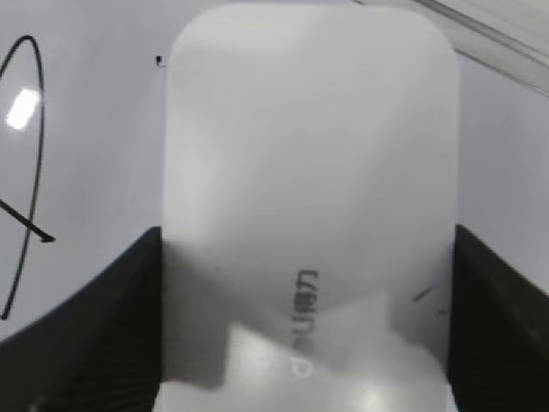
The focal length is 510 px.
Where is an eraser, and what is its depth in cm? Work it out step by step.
Position in the image: (306, 159)
Opposite edges: (163, 208), (454, 218)
Apparent size = √((454 - 163)² + (218 - 208)²) = 291 px
Real size ≈ 6.1 cm
Depth = focal length · real size / apparent size = 510 · 6.1 / 291 = 10.7 cm
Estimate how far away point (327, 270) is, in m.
0.11
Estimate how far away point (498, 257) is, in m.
0.10
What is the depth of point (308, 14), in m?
0.11
